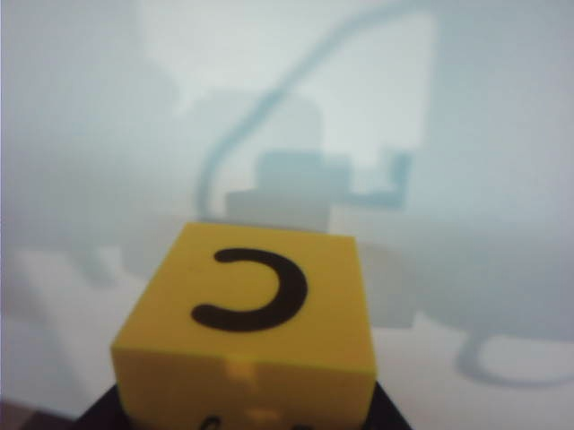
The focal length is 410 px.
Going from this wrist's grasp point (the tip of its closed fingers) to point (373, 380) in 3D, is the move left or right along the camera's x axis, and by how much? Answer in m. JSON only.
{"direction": "right", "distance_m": 0.024}

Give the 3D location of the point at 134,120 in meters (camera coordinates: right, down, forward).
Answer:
(-0.049, -0.029, 0.128)

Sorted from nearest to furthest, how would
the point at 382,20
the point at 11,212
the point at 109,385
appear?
the point at 382,20
the point at 11,212
the point at 109,385

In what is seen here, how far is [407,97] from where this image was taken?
0.373 feet

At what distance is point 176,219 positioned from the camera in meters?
0.144

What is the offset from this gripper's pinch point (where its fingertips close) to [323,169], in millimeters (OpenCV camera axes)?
(19, -51, 32)

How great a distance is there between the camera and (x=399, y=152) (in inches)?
4.78

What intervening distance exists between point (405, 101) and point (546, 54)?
3.6cm

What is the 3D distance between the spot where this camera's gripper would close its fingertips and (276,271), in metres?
0.024

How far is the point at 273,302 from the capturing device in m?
0.089

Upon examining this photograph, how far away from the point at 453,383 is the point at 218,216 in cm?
11.3

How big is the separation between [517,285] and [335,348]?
89 millimetres

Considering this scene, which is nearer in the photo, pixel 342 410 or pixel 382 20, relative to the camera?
pixel 342 410

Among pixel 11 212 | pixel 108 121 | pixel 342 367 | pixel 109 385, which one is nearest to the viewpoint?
pixel 342 367

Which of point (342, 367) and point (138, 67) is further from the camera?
point (138, 67)

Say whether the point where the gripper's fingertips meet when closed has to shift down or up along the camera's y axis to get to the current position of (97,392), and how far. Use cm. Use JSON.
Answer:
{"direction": "down", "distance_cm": 4.8}

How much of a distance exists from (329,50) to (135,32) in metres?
0.054

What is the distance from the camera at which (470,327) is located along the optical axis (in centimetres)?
14.8

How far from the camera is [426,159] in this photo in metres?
0.122

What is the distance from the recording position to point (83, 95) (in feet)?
0.414

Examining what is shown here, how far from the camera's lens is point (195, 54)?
115 millimetres

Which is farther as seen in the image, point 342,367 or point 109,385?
point 109,385

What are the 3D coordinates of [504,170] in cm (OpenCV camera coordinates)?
(6.2, -1.3, 12.0)

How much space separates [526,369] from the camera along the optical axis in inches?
6.05

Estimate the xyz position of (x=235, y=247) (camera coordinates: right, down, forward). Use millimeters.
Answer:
(-15, 9, 107)

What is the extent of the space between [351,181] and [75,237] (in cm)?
10.5

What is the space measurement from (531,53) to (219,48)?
0.082m
